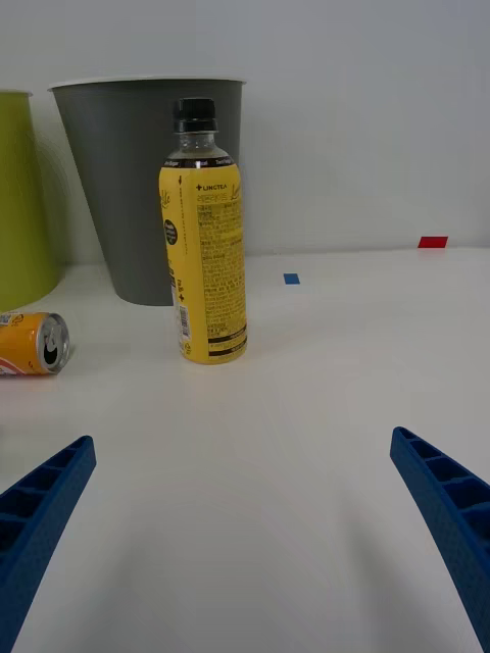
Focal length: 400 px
Tell me the distance from the viewpoint to the yellow plastic bottle at [204, 243].
(A) 25.7 inches
(B) 11.9 inches
=> B
Tell me the distance from the viewpoint to the gray bin at [144, 172].
(A) 15.3 inches
(B) 46.2 inches
(C) 26.6 inches
=> A
Tell me the distance from the viewpoint to the light green bin at [23, 200].
(A) 18.0 inches
(B) 27.7 inches
=> A
Tell me the distance from the viewpoint to the spot at [29, 221].
(A) 4.4 inches
(B) 9.0 inches
(C) 18.6 inches
(D) 2.1 inches
=> C
Tell me the distance from the viewpoint to the spot at [291, 203].
(A) 23.4 inches
(B) 11.6 inches
=> A
Tell me the distance from the viewpoint to the spot at [60, 618].
(A) 63.7 inches
(B) 14.6 inches
(C) 30.5 inches
(D) 7.0 inches
=> D
